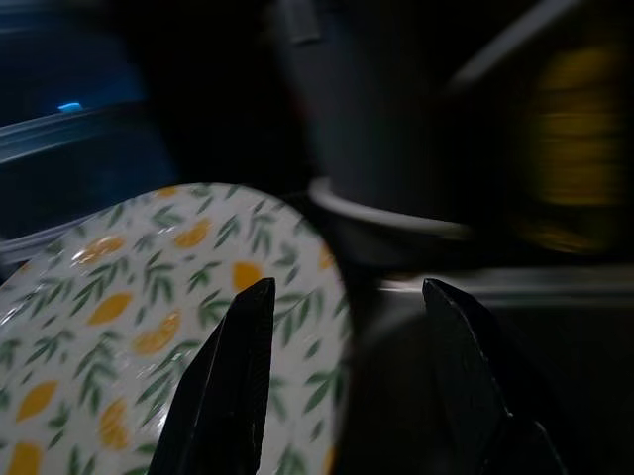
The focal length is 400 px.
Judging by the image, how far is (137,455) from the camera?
0.556 feet

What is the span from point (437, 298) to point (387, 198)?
22.8 cm

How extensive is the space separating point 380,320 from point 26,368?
0.769 ft

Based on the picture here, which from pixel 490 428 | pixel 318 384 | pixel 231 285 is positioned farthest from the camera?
pixel 231 285

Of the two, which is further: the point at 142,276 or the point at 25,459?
the point at 142,276

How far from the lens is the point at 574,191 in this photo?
28.5 centimetres

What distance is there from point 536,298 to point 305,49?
0.823 feet

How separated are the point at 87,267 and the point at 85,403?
7.9cm

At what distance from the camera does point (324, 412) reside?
0.451ft

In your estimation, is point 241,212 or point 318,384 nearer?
point 318,384

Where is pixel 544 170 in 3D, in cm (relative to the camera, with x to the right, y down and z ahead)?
(16.7, -3.9, 29.5)

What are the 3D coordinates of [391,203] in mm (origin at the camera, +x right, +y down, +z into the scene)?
(60, -16, 326)

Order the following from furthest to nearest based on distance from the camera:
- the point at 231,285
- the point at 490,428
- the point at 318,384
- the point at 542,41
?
the point at 542,41 > the point at 231,285 > the point at 318,384 > the point at 490,428

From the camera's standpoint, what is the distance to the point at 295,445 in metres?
0.134

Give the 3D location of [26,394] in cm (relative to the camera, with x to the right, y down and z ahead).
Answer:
(-14.1, 8.3, 19.1)

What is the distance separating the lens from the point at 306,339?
15.8 centimetres

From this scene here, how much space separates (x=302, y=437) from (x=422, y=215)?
9.24 inches

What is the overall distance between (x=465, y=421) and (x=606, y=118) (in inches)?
10.32

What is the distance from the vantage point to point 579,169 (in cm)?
27.7

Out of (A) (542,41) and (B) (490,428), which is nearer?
(B) (490,428)

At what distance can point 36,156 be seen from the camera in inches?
15.99

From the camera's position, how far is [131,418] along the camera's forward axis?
178 millimetres

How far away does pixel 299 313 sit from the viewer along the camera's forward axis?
0.549 feet
